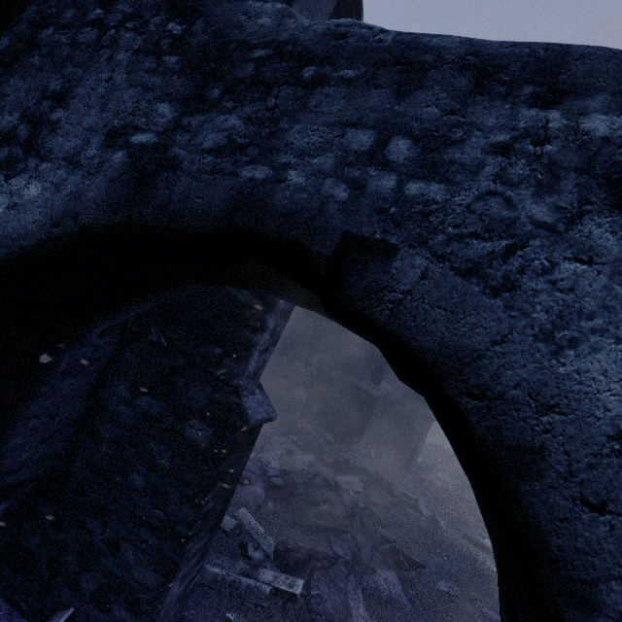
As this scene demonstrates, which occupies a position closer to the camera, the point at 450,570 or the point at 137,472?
the point at 137,472

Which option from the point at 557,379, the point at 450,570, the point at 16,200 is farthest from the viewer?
the point at 450,570

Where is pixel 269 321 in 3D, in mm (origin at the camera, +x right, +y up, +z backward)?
(-350, -87, -2639)

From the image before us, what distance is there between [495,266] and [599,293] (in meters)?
0.22

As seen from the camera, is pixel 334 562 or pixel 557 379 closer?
pixel 557 379

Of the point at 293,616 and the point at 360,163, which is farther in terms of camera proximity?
the point at 293,616

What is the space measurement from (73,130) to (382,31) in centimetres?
135

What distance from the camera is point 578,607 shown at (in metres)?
0.61

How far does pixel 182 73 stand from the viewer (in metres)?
1.29

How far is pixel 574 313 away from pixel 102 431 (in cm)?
316

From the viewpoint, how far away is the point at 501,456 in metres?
0.71

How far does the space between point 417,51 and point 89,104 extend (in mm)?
1386

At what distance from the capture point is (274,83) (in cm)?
116

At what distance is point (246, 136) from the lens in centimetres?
112

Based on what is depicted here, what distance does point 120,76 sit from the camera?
137 cm

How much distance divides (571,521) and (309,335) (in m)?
8.55

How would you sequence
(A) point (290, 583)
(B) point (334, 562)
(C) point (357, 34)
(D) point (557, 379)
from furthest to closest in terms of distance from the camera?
1. (B) point (334, 562)
2. (A) point (290, 583)
3. (C) point (357, 34)
4. (D) point (557, 379)

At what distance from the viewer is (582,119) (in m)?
0.84

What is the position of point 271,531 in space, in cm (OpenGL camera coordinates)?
(-53, -294, -415)

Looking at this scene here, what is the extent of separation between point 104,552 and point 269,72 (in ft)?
10.9

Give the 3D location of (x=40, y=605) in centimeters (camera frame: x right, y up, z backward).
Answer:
(-208, -227, -239)

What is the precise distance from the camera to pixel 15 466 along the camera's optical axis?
89.6 inches

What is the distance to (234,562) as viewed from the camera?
344 centimetres
